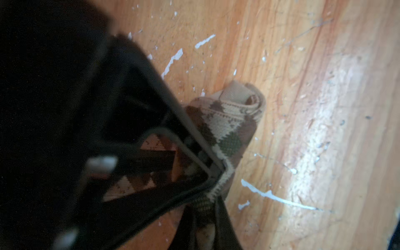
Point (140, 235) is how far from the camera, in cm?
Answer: Seen from the camera, point (140, 235) lies at a depth of 14.5 cm.
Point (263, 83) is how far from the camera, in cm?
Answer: Seen from the camera, point (263, 83) lies at a depth of 10.5 cm.
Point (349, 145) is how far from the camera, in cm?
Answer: Seen from the camera, point (349, 145) lies at a depth of 8.9 cm.
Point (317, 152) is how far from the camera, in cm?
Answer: Seen from the camera, point (317, 152) lies at a depth of 9.5 cm.
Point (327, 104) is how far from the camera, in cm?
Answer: Seen from the camera, point (327, 104) lies at a depth of 9.2 cm.
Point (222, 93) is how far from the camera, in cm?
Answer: Seen from the camera, point (222, 93) lies at a depth of 11.1 cm.
